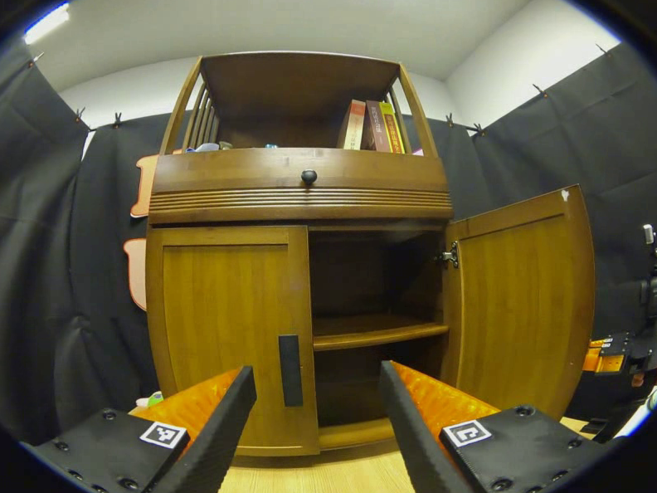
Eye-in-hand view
Does the camera see the spot at (x=427, y=203) from a shorter distance than the spot at (x=307, y=141)? Reply YES or NO.
YES
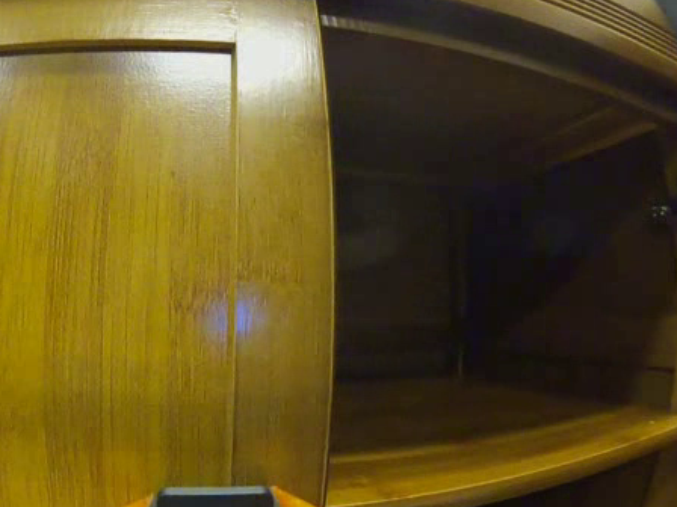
Does the camera see the spot at (x=295, y=133) from a shorter distance than the spot at (x=522, y=193)? Reply YES or NO.
YES
